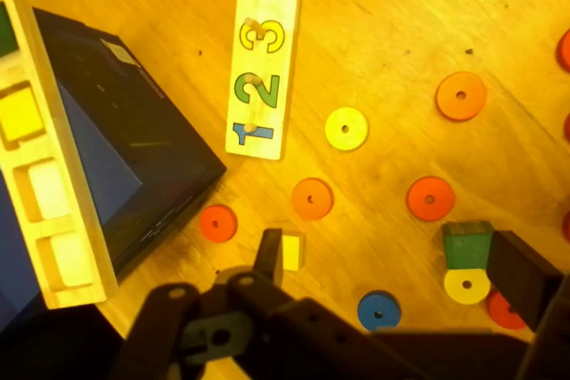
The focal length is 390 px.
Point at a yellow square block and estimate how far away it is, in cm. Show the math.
Location: (16, 111)
Opposite edges: (10, 93), (25, 136)
Span in the image = √((25 - 10)² + (136 - 93)²) = 46 px
Real span ≈ 2.9 cm
Distance = focal length × real span / span in the image = 390 × 2.9 / 46 = 24.6 cm
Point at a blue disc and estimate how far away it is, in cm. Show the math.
Location: (378, 306)
Opposite edges: (358, 314), (398, 306)
Span in the image = √((398 - 358)² + (314 - 306)²) = 41 px
Real span ≈ 3.7 cm
Distance = focal length × real span / span in the image = 390 × 3.7 / 41 = 35.2 cm
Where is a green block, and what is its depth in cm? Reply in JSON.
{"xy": [467, 236], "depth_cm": 28.5}
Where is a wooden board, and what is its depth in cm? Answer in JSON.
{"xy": [263, 54], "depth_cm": 33.2}
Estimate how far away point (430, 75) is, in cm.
31.2
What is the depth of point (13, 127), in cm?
25.8
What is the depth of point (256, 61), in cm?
33.5
